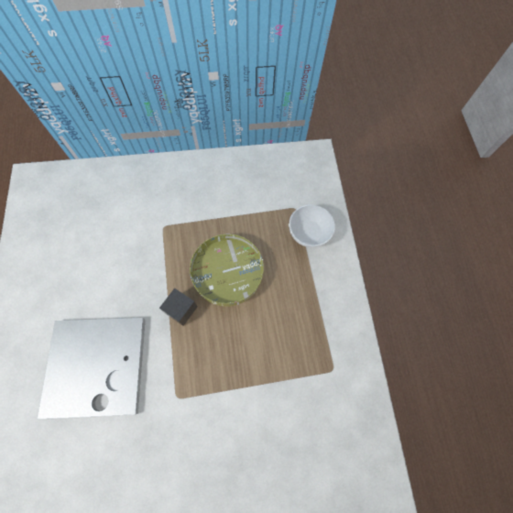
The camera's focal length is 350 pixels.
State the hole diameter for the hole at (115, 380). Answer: Approximately 4 cm
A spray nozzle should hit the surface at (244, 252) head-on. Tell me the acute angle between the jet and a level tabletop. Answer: Approximately 90°
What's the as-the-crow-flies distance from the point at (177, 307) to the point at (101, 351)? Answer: Approximately 16 cm
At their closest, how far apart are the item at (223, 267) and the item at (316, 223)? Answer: Approximately 7 cm
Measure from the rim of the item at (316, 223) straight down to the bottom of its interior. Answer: Approximately 3 cm
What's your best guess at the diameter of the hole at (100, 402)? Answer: Approximately 3 cm
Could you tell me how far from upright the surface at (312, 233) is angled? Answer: Approximately 90°
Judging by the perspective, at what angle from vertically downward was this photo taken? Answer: Approximately 21°
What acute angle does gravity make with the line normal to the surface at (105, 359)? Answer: Approximately 0°
